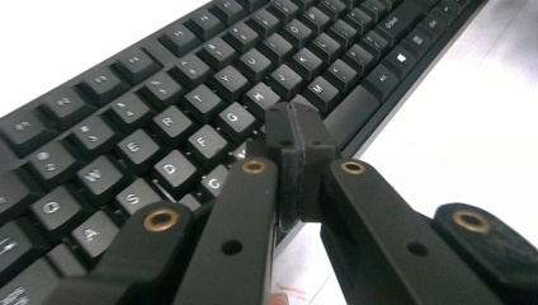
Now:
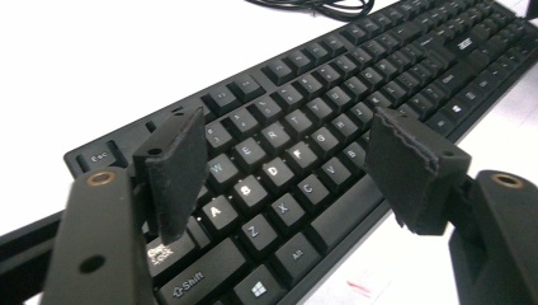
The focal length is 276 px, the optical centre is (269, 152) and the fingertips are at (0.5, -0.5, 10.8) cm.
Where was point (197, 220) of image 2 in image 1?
[69, 247]
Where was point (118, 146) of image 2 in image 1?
out of view
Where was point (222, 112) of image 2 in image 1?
[103, 101]
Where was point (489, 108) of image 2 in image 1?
[439, 53]
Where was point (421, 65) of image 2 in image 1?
[360, 9]
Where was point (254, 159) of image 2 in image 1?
[144, 157]
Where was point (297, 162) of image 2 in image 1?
[201, 151]
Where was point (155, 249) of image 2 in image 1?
[8, 298]
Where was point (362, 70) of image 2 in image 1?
[286, 23]
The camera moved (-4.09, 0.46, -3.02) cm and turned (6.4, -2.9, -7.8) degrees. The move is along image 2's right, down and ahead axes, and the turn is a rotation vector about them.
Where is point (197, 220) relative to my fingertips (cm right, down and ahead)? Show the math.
Same point in image 1: (69, 247)
Lens distortion: small
With the camera's turn undone = (69, 247) rotated by (-6.4, 2.9, 7.8) degrees = (69, 251)
Shift in x = 69 - 197 = -128 px
Pixels from centre = 69 - 269 = -200 px
Depth = (focal length * move right - pixels from centre * move ahead) / shift = (276 * (-4.09) - (-200) * (-3.02)) / (-128) = (-1128.84 - 604) / (-128) = -1732.84 / (-128) = 13.5 cm
Right of the camera = (x - centre x) * depth / focal length = (197 - 269) * 13.5 / 276 = -3.5 cm
Down from the camera = (y - centre y) * depth / focal length = (220 - 152) * 13.5 / 276 = 3.3 cm
From the fingertips = (right, down, depth) - fingertips = (-3.5, 3.3, 13.5) - (0.5, -0.5, 10.8) = (-4.0, 3.8, 2.7) cm
Between the fingers? no
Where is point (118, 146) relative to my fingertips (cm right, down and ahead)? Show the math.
Same point in image 1: out of view, so can't triangulate
Estimated depth ~ 14.6 cm
Right of the camera = (x - centre x) * depth / focal length = (118 - 269) * 14.6 / 276 = -8.0 cm
Down from the camera = (y - centre y) * depth / focal length = (146 - 152) * 14.6 / 276 = -0.3 cm
From the fingertips = (right, down, depth) - fingertips = (-8.0, -0.3, 14.6) - (0.5, -0.5, 10.8) = (-8.5, 0.2, 3.8) cm
Between the fingers? no
